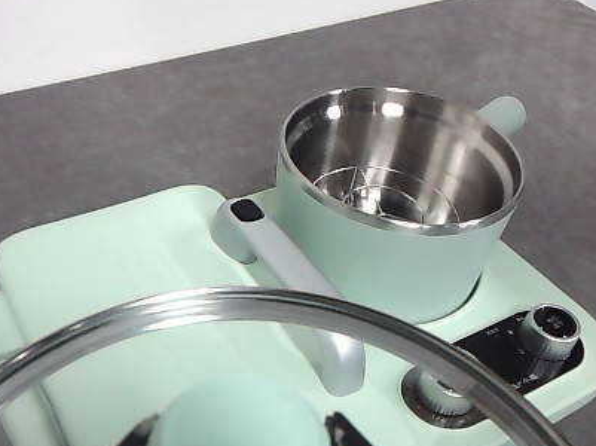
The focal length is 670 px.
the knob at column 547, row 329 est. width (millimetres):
36
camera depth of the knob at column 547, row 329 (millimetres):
426
